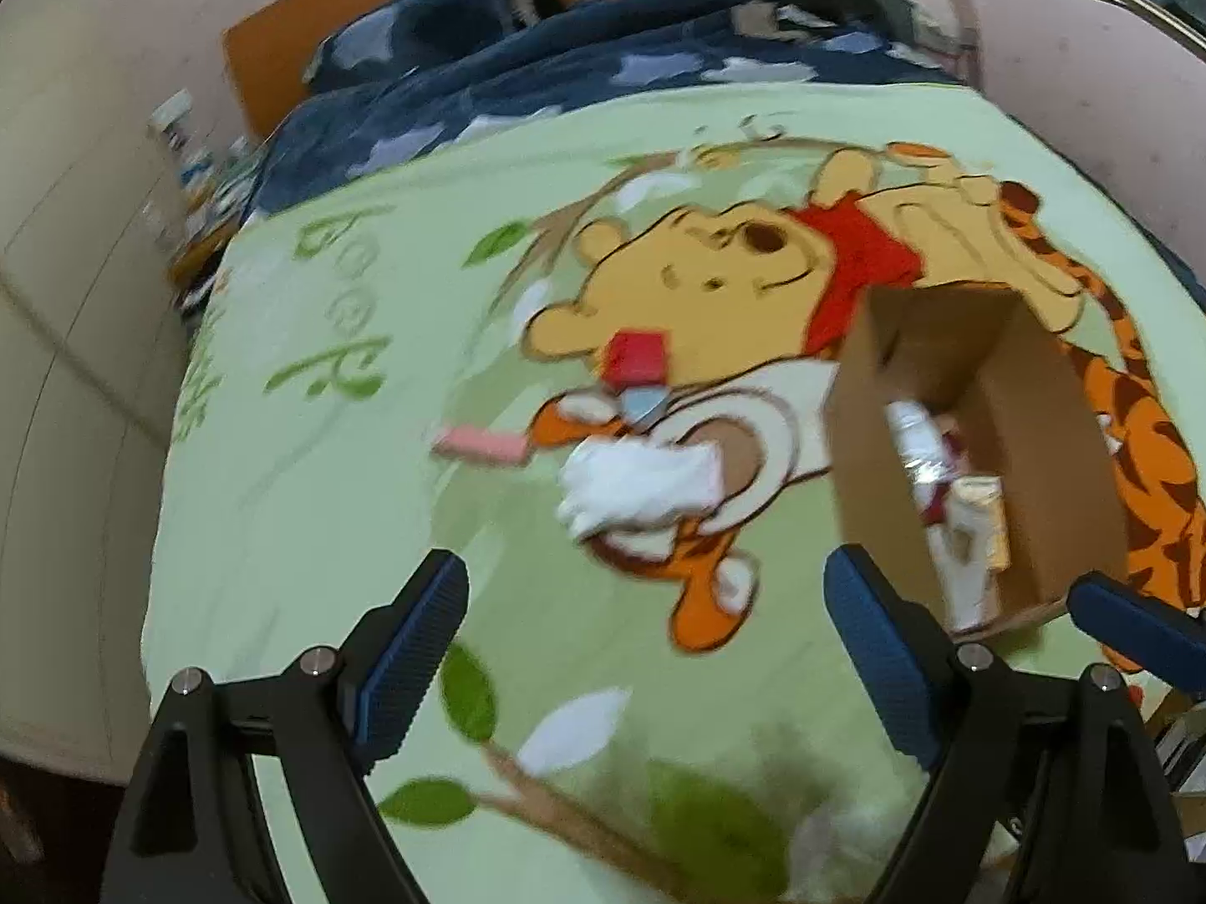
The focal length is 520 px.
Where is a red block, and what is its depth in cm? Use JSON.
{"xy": [637, 355], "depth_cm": 46.3}
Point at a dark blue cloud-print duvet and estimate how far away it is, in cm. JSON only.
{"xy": [536, 79], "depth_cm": 92.1}
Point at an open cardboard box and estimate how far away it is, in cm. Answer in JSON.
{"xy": [1028, 438], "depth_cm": 31.9}
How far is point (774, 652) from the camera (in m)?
0.346
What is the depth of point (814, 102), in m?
0.777
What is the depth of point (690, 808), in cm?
28.5
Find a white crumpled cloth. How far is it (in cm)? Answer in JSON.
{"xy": [637, 482], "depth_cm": 39.2}
